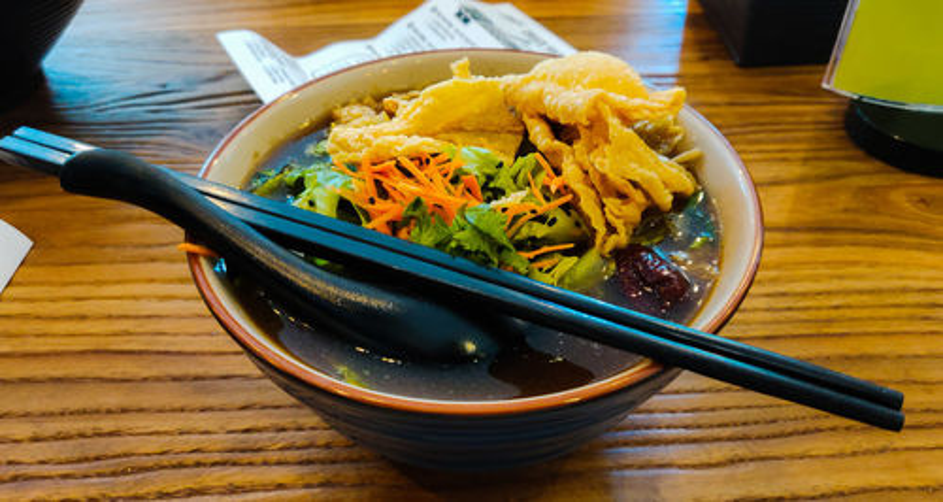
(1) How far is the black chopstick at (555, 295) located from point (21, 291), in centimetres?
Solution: About 26 cm, straight-line.
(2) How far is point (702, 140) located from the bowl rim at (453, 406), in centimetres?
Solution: About 17 cm, straight-line.
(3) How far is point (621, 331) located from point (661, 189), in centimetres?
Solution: About 10 cm, straight-line.
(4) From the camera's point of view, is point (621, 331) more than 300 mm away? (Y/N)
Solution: N.
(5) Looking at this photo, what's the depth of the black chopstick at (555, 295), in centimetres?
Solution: Somewhere near 24 cm.
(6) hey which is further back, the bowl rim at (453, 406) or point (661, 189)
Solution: Point (661, 189), it's more distant.
